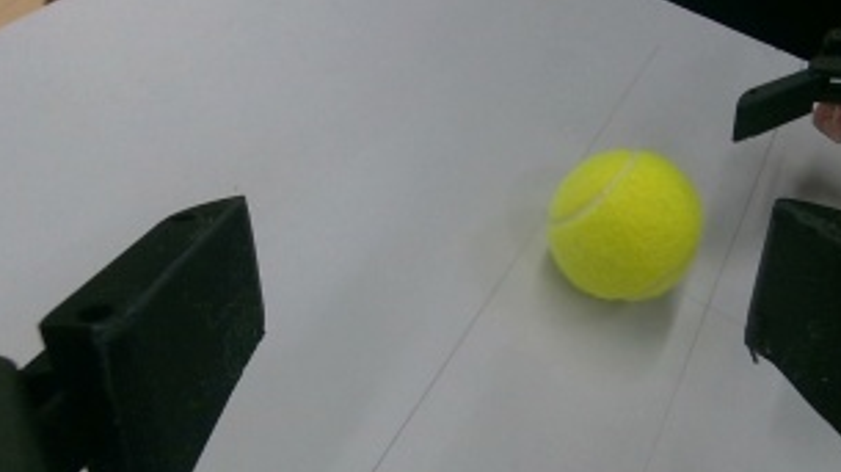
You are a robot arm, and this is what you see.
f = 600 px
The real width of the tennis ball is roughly 6 cm.
